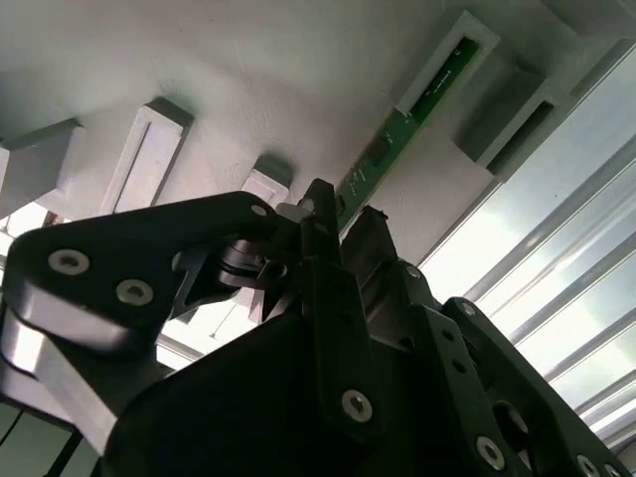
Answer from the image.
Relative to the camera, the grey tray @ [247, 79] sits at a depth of 15 centimetres.
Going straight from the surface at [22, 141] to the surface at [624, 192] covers 25 centimetres.
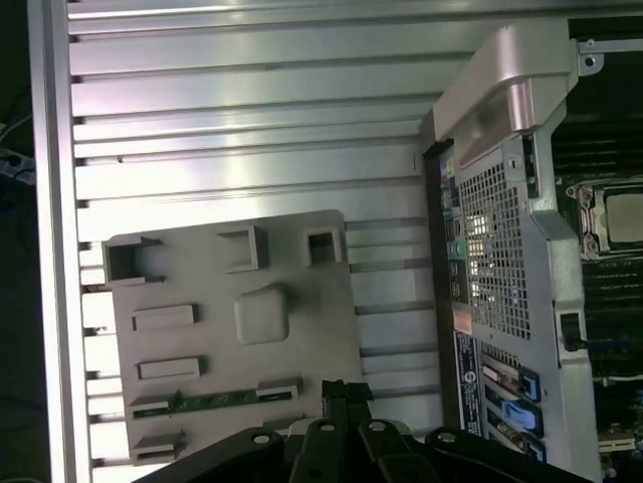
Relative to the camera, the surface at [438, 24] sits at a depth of 38 centimetres.
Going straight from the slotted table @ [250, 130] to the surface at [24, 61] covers 125 centimetres.
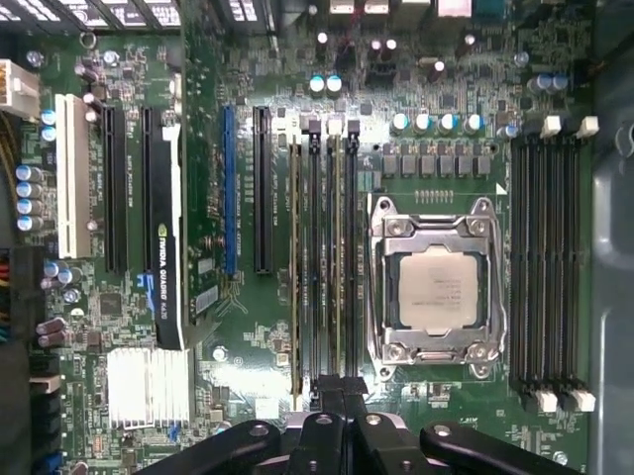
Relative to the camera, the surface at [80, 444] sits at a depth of 22 centimetres.
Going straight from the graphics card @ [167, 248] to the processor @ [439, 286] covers 14 centimetres.
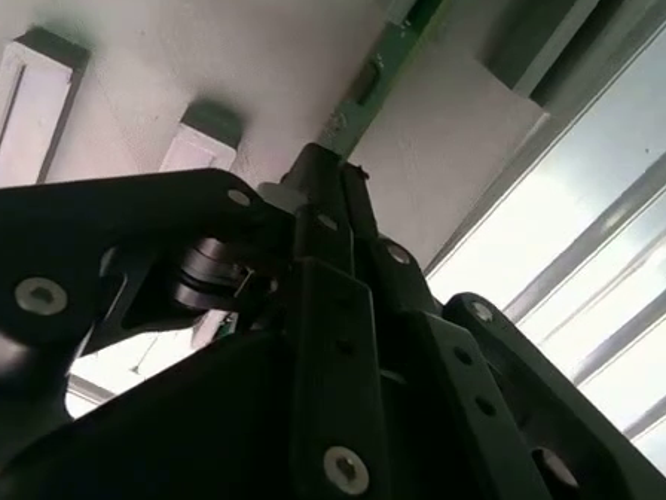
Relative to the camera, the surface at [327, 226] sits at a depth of 12 centimetres.
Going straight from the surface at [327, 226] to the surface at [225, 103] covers 6 centimetres.
